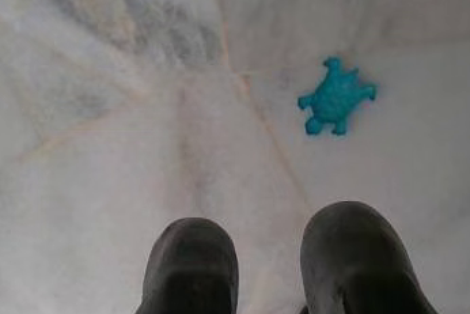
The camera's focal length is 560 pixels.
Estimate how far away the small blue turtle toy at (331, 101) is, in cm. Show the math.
Real span ~ 9.6 cm
Edge pixels: (306, 132), (358, 69)
Apparent span = sqrt((358 - 306)**2 + (132 - 69)**2) = 82 px
Depth = focal length * real span / apparent span = 560 * 9.6 / 82 = 65.6 cm
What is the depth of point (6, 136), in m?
0.704
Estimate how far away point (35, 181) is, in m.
0.696
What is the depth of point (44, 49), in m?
0.703
